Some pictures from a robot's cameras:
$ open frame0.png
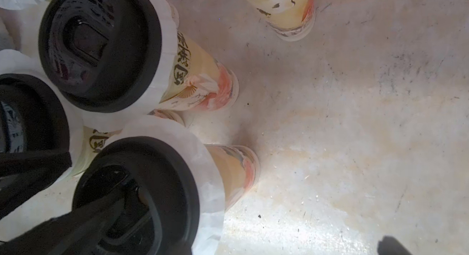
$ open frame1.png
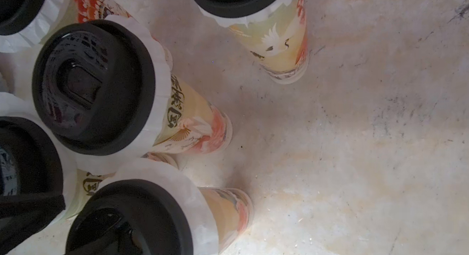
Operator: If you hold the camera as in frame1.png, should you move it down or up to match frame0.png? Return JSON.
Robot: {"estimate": "down"}
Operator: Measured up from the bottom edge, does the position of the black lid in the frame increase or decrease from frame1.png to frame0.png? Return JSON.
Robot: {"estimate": "increase"}
